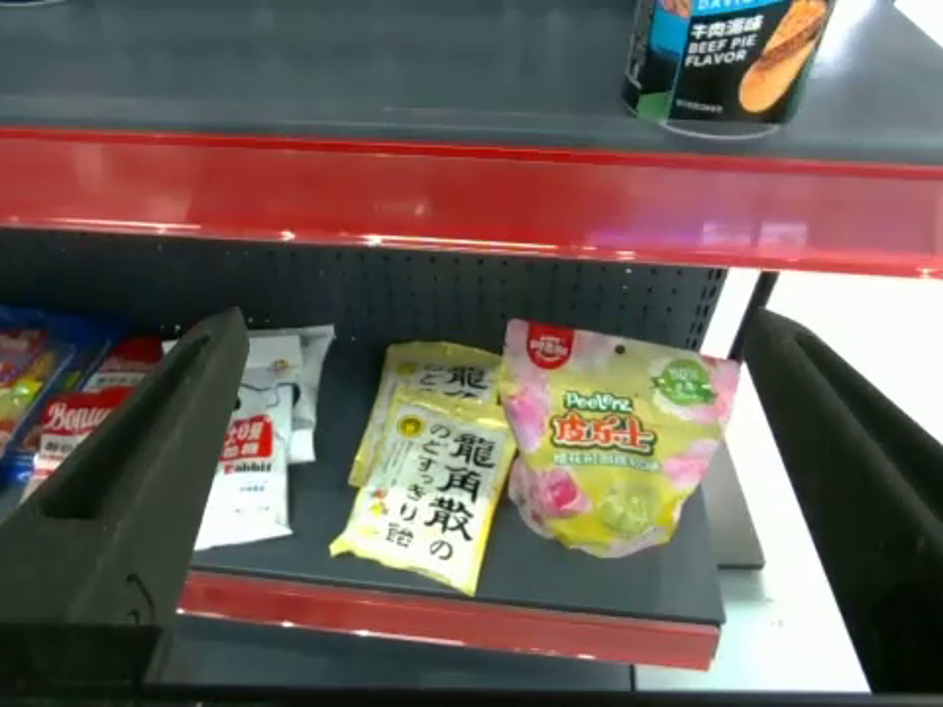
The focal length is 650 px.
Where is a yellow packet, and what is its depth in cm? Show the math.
Pixel: (429, 497)
Endpoints: (372, 467), (496, 504)
Size in pixels = sqrt((496 - 372)**2 + (504 - 467)**2) = 129 px
Actual size ~ 12.2 cm
Distance = focal length * actual size / size in pixels = 650 * 12.2 / 129 = 61.5 cm
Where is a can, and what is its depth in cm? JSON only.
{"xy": [721, 55], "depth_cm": 21.3}
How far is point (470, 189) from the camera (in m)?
0.239
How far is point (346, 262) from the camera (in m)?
0.692
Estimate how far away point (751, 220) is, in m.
0.235
